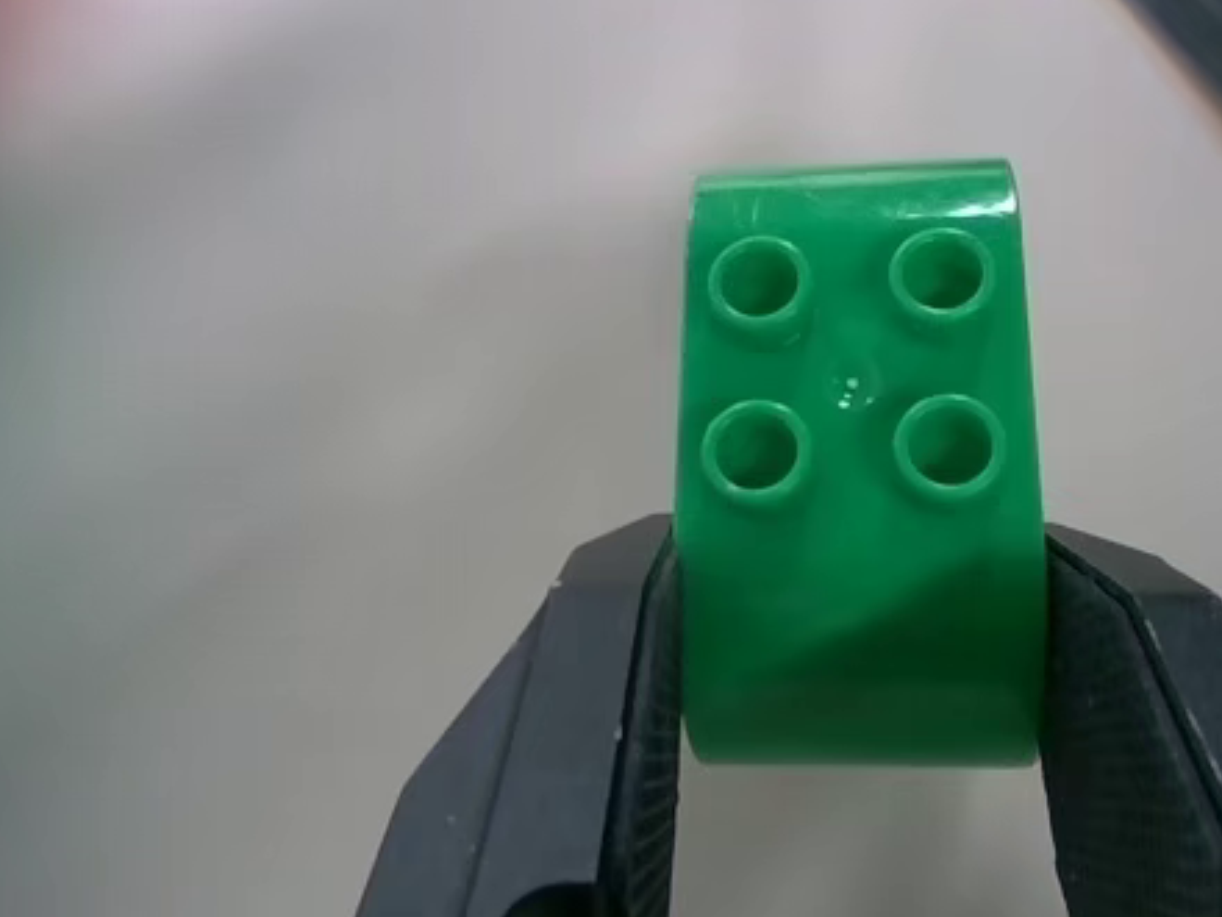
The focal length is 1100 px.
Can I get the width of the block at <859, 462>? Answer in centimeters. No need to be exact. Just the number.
3
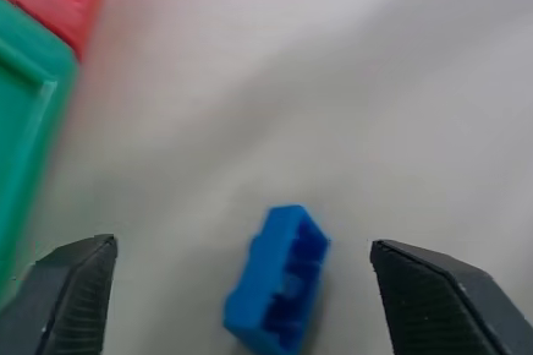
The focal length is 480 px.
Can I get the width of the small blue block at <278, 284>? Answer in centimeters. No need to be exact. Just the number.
2
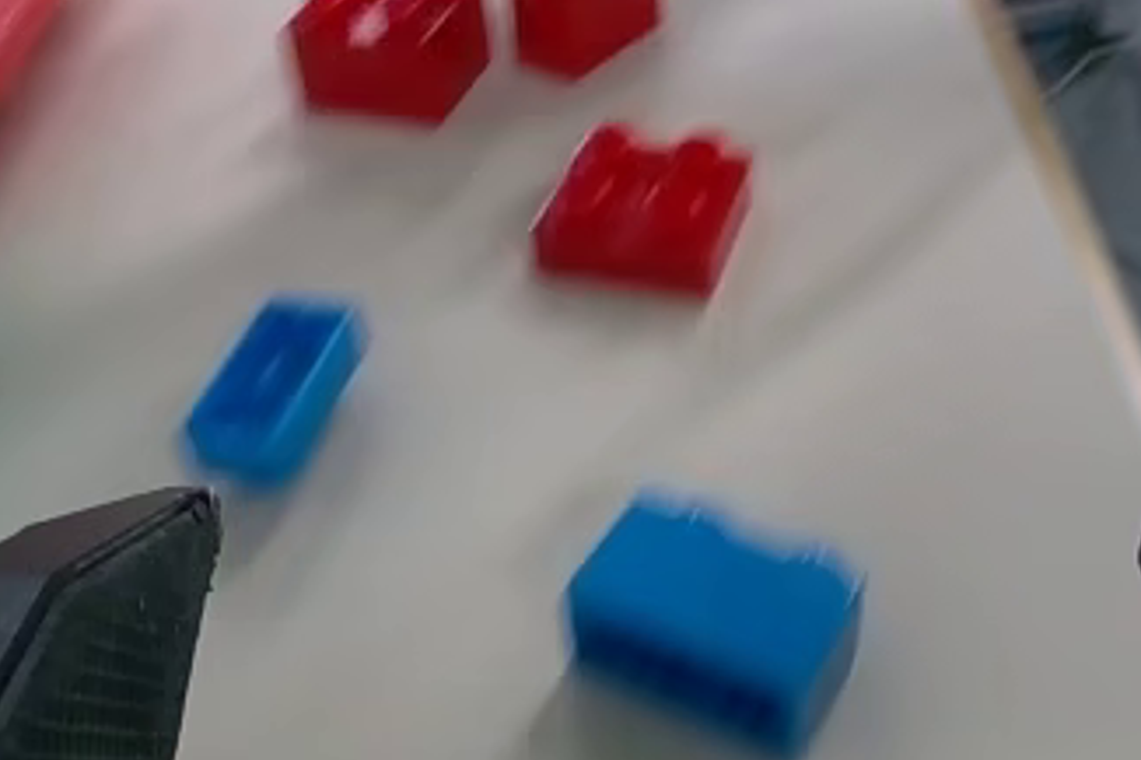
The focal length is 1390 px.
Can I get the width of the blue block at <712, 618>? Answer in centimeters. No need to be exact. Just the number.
2
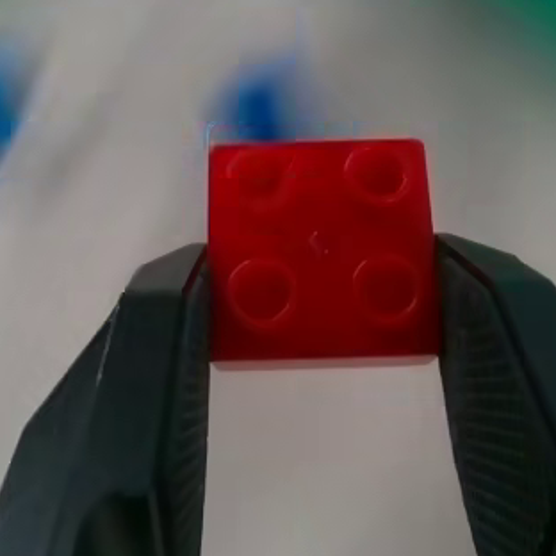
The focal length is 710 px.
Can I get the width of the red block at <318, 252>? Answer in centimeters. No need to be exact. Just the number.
3
